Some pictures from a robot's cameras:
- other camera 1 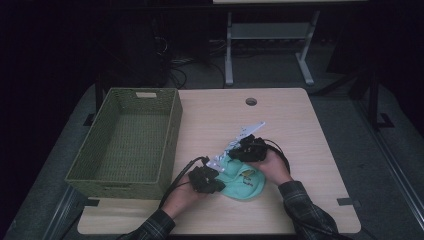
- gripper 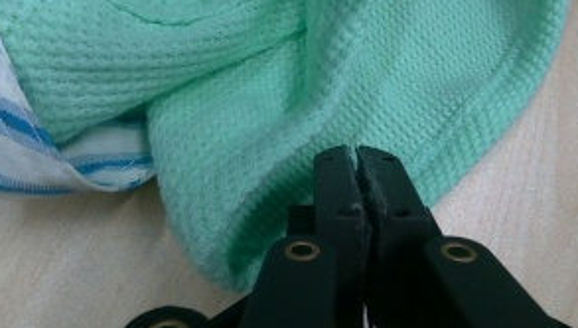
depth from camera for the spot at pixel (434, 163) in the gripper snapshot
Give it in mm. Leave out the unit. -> 119
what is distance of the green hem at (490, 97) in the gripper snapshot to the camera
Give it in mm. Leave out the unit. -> 125
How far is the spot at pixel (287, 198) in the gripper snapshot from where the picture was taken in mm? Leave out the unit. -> 87
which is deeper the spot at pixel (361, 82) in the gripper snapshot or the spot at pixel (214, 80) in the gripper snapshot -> spot at pixel (361, 82) in the gripper snapshot
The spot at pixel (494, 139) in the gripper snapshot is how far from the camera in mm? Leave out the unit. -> 121
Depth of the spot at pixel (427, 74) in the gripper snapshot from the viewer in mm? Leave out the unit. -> 128
